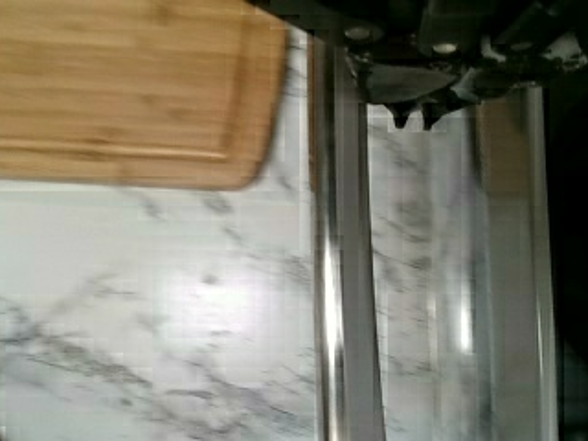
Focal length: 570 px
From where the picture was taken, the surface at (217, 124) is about 35.0 cm away.
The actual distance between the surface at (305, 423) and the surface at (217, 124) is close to 19.1 cm.
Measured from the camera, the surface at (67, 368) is 35.7 cm away.
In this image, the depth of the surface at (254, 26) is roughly 36.0 cm.
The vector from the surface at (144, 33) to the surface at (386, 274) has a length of 21.4 cm.
